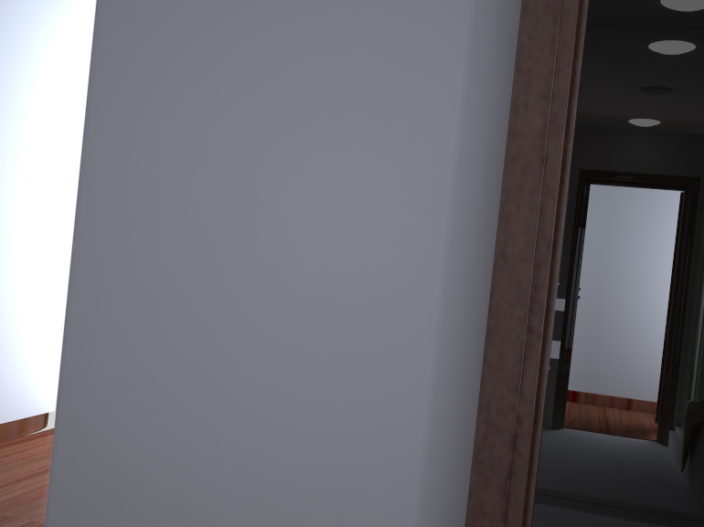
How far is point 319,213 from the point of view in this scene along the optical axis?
1296 millimetres

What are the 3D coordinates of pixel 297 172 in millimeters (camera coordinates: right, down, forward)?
(-87, -147, 1308)

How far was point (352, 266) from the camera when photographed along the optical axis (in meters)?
1.28

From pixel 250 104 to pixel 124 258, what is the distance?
1.11ft

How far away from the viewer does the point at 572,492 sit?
3690mm

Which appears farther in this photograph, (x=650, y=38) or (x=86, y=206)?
(x=650, y=38)

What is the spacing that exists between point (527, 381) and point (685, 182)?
2790 millimetres

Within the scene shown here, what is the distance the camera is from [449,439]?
123 cm

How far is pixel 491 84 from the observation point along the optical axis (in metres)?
1.22

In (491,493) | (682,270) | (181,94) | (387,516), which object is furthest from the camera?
(682,270)

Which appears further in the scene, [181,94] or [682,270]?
[682,270]

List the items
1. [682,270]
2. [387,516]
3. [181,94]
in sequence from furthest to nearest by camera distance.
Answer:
1. [682,270]
2. [181,94]
3. [387,516]

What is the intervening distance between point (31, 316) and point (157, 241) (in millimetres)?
3270

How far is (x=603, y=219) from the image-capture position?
145 inches

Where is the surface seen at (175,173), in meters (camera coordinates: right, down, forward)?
(-0.30, -0.15, 1.37)

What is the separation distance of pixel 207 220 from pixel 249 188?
0.09 m

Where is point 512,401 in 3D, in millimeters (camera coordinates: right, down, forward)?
(230, 198, 1152)

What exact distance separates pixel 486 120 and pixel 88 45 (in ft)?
12.7

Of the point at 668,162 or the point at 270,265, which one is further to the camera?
the point at 668,162

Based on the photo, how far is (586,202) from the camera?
3.71 metres

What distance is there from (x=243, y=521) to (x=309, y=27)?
0.81 m

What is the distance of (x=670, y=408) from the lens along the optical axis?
3582 mm

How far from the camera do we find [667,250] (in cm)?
360
